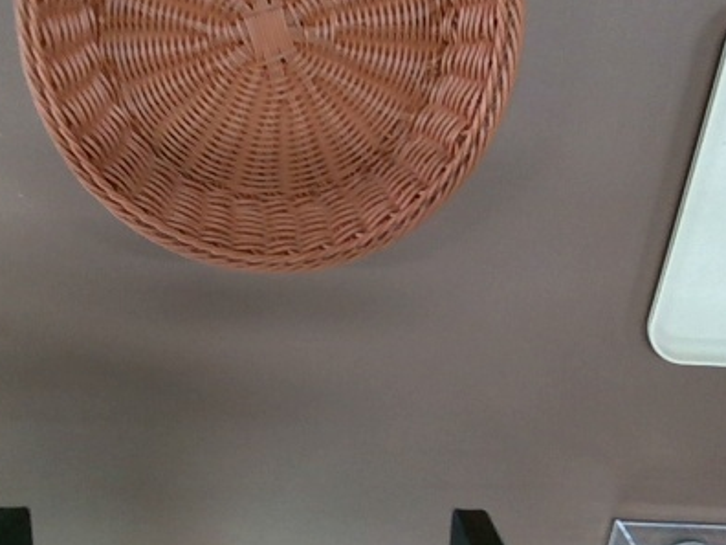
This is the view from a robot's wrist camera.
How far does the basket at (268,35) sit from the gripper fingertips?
14.1 in away.

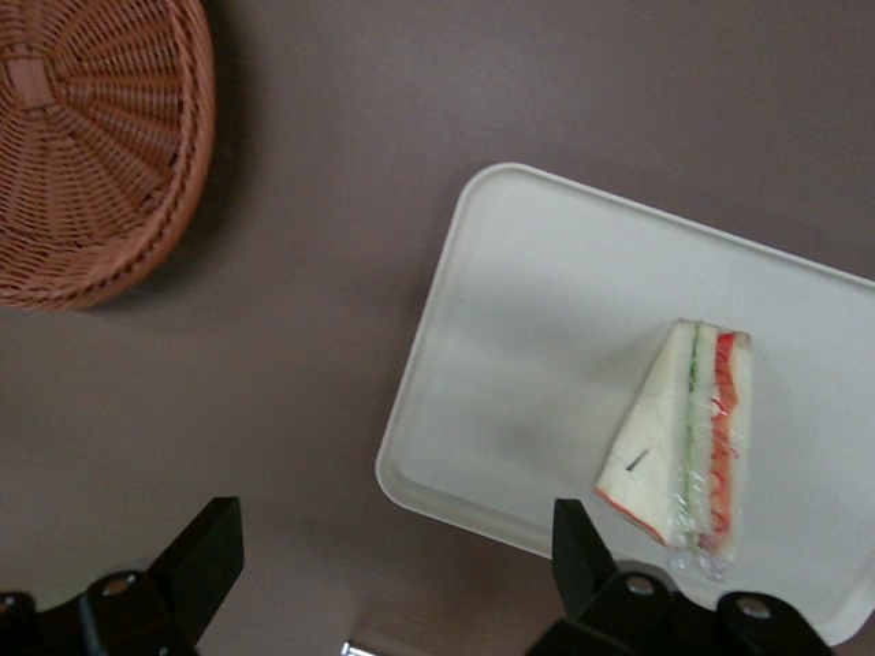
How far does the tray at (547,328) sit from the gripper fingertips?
9.0 in away.

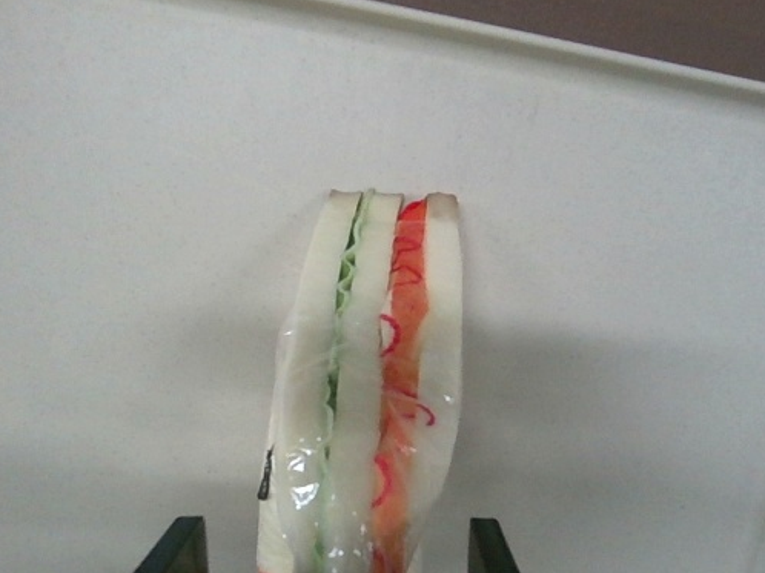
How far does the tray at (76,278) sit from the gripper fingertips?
5.4 in away.

